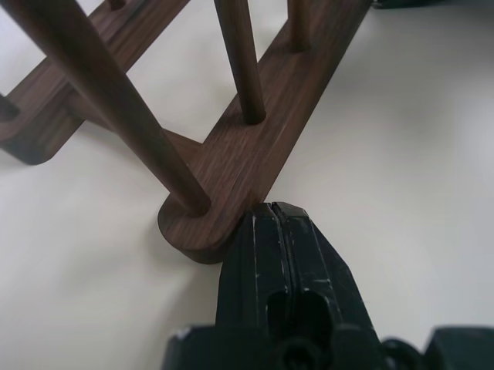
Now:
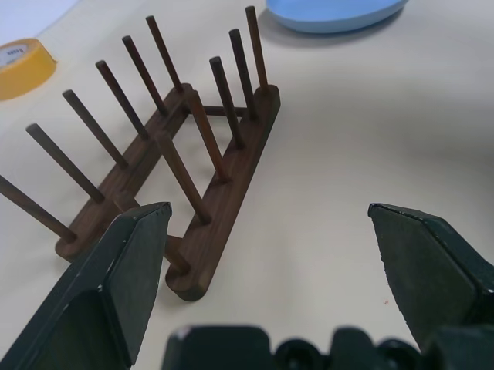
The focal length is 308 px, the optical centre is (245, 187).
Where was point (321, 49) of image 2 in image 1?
out of view
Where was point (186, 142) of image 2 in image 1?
out of view
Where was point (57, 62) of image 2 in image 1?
out of view
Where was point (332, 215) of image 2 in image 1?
out of view
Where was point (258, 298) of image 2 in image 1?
hidden
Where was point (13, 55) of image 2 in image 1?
out of view
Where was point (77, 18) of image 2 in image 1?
out of view
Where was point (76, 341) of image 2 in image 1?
on the gripper
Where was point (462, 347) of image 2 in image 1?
on the gripper
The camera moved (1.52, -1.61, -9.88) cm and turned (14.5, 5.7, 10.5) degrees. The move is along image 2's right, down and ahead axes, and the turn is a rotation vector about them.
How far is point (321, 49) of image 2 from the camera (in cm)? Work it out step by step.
In image 1: out of view, so can't triangulate
Depth ≈ 31.3 cm
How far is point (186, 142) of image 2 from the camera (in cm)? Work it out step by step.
In image 1: out of view, so can't triangulate
Depth ≈ 26.7 cm
